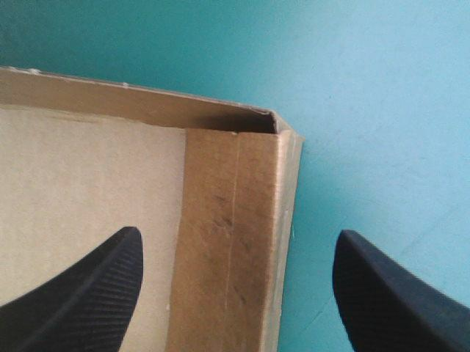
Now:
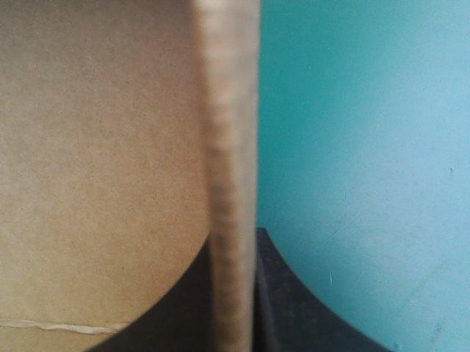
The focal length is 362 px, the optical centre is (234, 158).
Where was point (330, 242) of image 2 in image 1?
[297, 182]
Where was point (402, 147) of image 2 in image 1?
[414, 29]
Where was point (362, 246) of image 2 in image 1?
[342, 187]
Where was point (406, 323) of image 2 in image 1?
hidden
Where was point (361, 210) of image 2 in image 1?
[344, 133]
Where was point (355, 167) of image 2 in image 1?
[339, 64]
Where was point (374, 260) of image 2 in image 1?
[358, 208]
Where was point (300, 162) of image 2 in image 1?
[253, 56]
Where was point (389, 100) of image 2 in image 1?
out of view
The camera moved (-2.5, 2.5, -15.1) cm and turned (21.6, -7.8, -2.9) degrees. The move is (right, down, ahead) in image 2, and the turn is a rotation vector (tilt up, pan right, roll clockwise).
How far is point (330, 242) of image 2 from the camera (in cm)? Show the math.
Same point in image 1: (297, 182)
Lens distortion: small
With the camera's turn undone = (297, 182) rotated by (-21.6, 7.8, 2.9) degrees = (355, 339)
Shift in y = 339 - 242 = 97 px
Pixels from centre = 339 - 158 = 181 px
Depth = (focal length × move down - pixels from centre × move ahead) / shift = (362 × 2.5 - 181 × (-15.1)) / 97 = (905 - (-2733.1)) / 97 = 3638.1 / 97 = 37.5 cm
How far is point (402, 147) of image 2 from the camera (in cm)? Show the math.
Same point in image 1: (414, 29)
Lens distortion: small
With the camera's turn undone = (414, 29) rotated by (-21.6, 7.8, 2.9) degrees = (471, 177)
Shift in x = 471 - 402 = 69 px
Pixels from centre = 471 - 234 = 237 px
Depth = (focal length × move right - pixels from centre × move ahead) / shift = (362 × (-2.5) - 237 × (-15.1)) / 69 = (-905 - (-3578.7)) / 69 = 2673.7 / 69 = 38.7 cm
